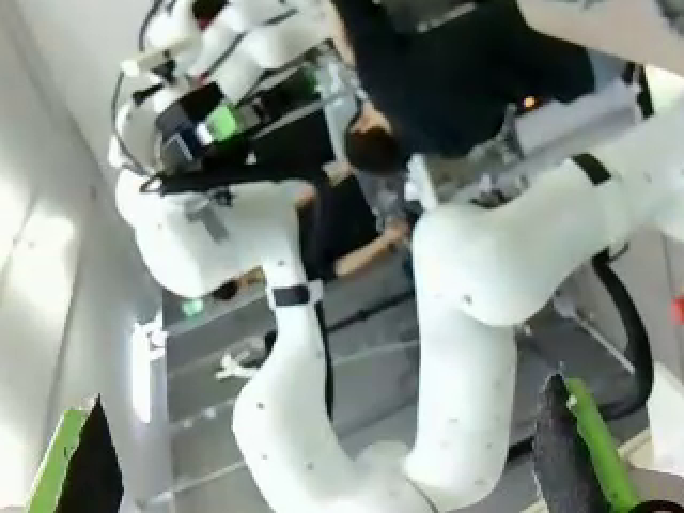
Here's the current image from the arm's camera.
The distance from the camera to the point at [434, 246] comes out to 0.84 meters.
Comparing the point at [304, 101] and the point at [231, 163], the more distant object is the point at [304, 101].
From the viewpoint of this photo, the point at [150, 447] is 4.37 meters away.
